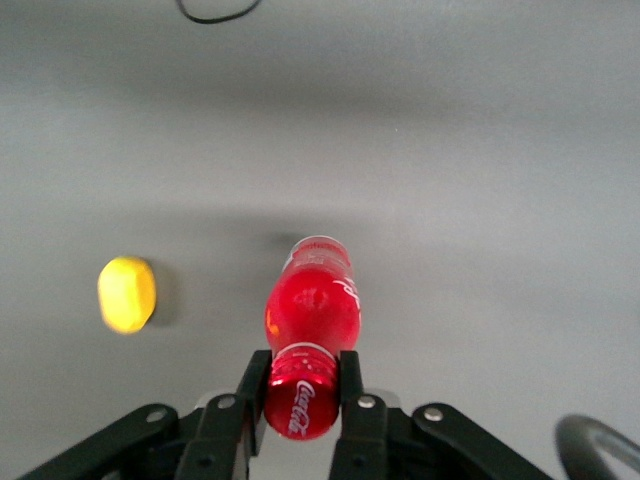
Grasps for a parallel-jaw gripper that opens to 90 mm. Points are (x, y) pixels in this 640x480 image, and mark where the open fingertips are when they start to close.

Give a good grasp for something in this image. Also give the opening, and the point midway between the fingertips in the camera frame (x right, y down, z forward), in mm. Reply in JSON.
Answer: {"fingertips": [[124, 251], [145, 328]], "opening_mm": 90, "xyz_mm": [-209, 56, 423]}

